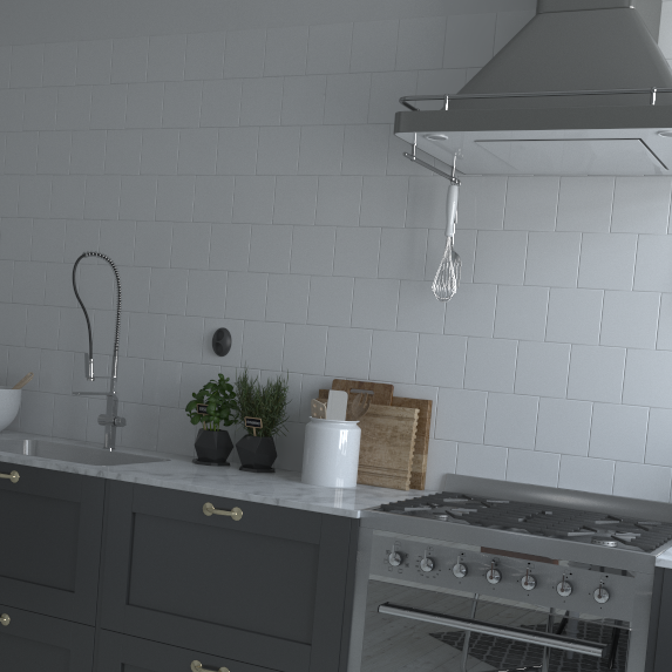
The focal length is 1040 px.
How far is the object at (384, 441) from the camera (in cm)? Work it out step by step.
Edge pixels: (387, 405), (387, 487)
Physical size: about 26.6 cm
Size in the image = 487 - 405 = 82 px
Distance from the camera = focal length * physical size / size in the image = 1040 * 26.6 / 82 = 337.4 cm
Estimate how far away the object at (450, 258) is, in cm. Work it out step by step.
Edge pixels: (458, 184), (438, 300)
Physical size: about 35.7 cm
Size in the image = sqrt((458 - 438)^2 + (300 - 184)^2) = 118 px
Distance from the camera = focal length * physical size / size in the image = 1040 * 35.7 / 118 = 314.6 cm
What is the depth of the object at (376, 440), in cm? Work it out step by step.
Edge pixels: (383, 382), (383, 487)
Physical size: about 34.3 cm
Size in the image = 487 - 382 = 105 px
Distance from the camera = focal length * physical size / size in the image = 1040 * 34.3 / 105 = 339.7 cm
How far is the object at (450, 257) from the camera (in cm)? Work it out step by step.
Edge pixels: (458, 184), (439, 299)
Physical size: about 36.2 cm
Size in the image = sqrt((458 - 439)^2 + (299 - 184)^2) = 117 px
Distance from the camera = focal length * physical size / size in the image = 1040 * 36.2 / 117 = 321.8 cm
